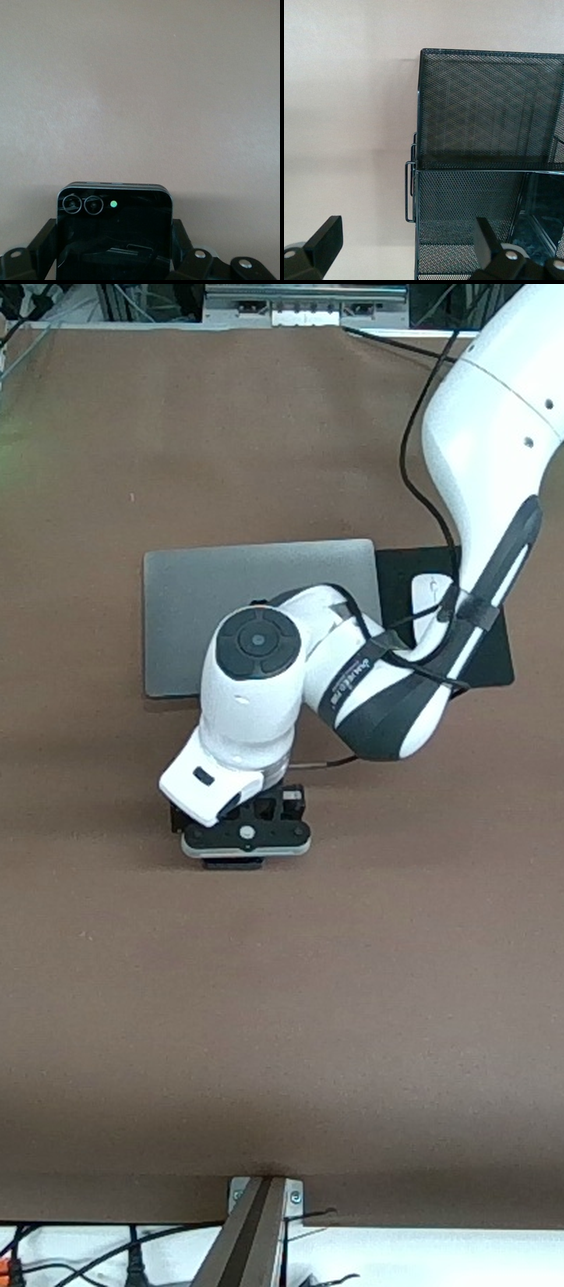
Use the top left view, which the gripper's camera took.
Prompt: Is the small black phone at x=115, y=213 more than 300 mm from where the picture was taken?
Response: no

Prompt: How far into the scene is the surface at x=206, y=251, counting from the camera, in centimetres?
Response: approximately 11.1 cm

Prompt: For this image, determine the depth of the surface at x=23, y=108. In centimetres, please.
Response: approximately 18.5 cm

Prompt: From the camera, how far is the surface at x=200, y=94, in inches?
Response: approximately 8.4 in

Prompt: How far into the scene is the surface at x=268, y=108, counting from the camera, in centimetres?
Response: approximately 22.5 cm

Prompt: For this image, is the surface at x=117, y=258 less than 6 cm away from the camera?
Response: no

